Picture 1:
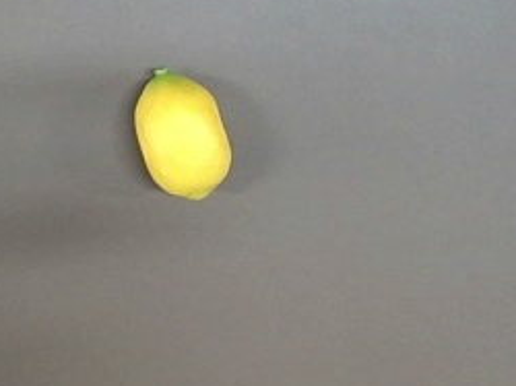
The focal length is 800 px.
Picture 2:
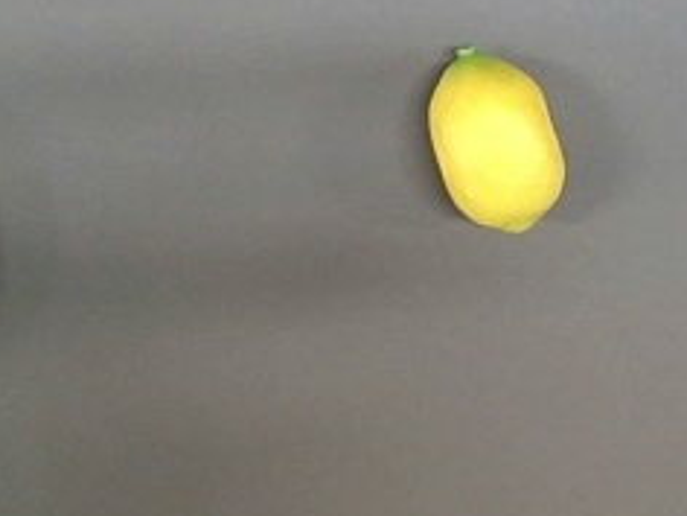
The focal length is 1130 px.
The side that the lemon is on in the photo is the right.
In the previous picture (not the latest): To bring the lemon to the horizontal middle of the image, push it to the right.
